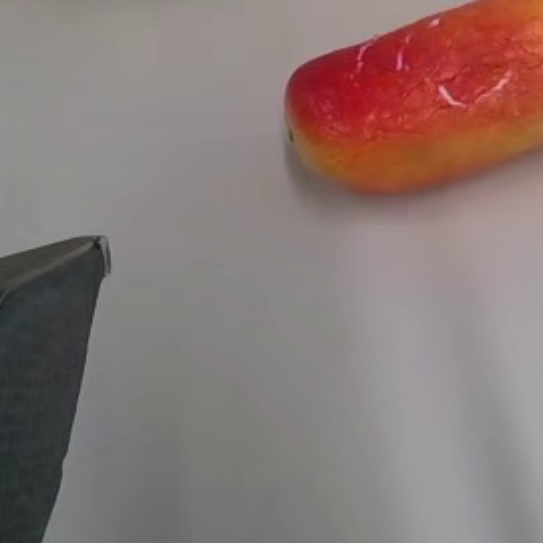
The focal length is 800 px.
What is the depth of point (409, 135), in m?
0.218
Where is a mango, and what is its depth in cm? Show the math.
Position in the image: (517, 71)
Endpoints: (465, 6), (518, 156)
Size in pixels = √((518 - 465)² + (156 - 6)²) = 159 px
Actual size ≈ 4.5 cm
Depth = focal length · actual size / size in pixels = 800 · 4.5 / 159 = 22.6 cm
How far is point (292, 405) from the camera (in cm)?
21.2
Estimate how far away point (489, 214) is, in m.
0.230
